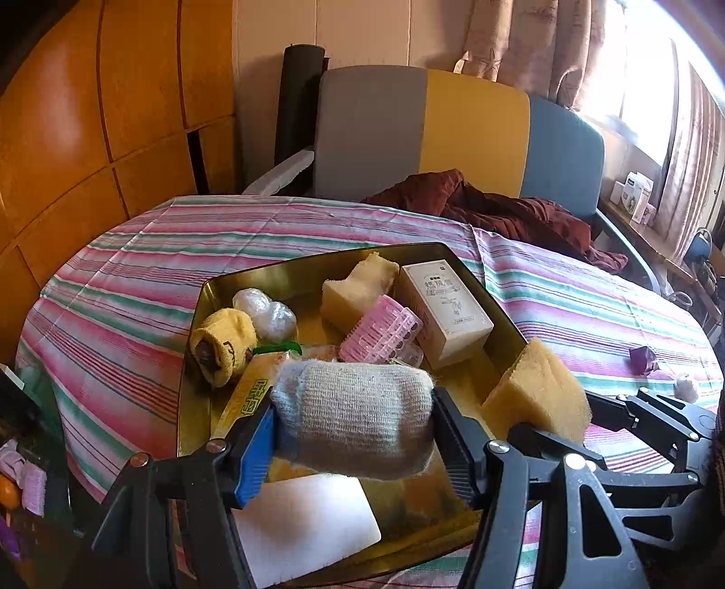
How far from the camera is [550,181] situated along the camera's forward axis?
0.742 metres

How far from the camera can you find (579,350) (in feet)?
0.883

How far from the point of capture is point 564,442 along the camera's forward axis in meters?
0.091

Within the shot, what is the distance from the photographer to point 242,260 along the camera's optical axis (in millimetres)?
375

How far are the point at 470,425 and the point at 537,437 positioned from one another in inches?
2.06

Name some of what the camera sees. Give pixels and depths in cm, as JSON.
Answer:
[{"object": "gold metal tray", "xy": [345, 261], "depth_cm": 30.1}, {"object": "table", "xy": [136, 272], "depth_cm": 36.6}, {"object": "rolled grey knitted sock", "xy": [358, 422], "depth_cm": 9.7}]

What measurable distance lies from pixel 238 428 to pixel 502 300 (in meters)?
0.351

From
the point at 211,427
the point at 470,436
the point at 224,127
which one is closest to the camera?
the point at 470,436

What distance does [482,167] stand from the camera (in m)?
0.791

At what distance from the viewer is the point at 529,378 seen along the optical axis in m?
0.123

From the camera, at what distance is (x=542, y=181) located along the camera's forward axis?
752 mm

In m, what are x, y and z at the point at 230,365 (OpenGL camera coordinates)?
(-0.102, -0.039, -0.208)

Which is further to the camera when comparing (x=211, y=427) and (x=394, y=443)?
(x=211, y=427)

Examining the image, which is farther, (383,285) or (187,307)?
(187,307)

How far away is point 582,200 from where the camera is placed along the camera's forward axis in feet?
2.417

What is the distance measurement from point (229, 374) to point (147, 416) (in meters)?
0.110

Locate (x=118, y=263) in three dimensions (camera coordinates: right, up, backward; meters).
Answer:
(-0.462, 0.105, -0.389)

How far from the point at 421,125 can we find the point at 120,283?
951 millimetres
